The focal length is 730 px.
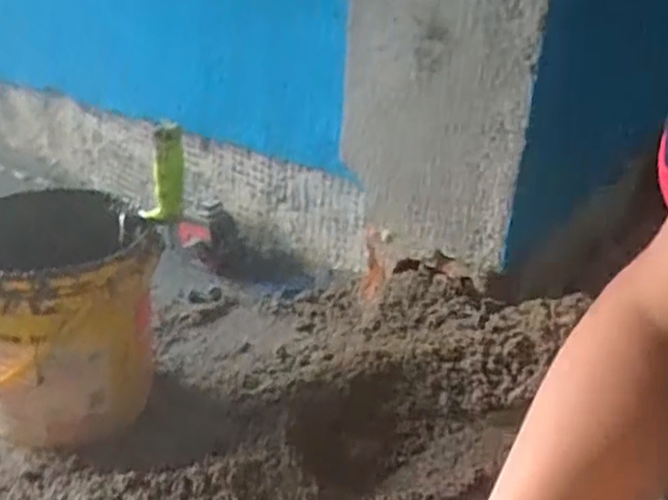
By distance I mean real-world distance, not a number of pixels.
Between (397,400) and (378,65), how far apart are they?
0.40 m

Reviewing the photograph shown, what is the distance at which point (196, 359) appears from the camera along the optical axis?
3.371ft

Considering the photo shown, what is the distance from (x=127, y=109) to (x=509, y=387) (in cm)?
122.4

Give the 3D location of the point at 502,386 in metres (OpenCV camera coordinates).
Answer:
(0.172, 0.140, 0.758)

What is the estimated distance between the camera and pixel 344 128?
1047 millimetres

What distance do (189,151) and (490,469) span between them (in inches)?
30.37

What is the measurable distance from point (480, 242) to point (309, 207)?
34.0 centimetres

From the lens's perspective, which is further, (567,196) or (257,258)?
(257,258)

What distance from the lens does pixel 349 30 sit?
0.89 meters

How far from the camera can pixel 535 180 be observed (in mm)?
850

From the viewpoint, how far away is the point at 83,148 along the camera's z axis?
1.41 meters

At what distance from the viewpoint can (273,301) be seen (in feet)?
3.77

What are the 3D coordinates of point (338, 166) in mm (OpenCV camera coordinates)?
(6, -121, 1062)

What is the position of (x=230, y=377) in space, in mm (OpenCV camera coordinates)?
(-145, 179, 1017)

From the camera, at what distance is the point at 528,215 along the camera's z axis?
889 millimetres

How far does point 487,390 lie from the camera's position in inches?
29.95

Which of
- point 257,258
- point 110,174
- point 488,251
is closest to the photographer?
point 488,251

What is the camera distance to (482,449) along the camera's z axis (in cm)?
73.6

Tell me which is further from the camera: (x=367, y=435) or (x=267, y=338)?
(x=267, y=338)

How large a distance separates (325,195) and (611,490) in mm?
781

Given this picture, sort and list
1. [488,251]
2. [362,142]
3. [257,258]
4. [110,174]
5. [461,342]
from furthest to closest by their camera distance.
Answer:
[110,174], [257,258], [362,142], [488,251], [461,342]

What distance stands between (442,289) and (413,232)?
0.09 meters

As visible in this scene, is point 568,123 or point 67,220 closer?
point 568,123
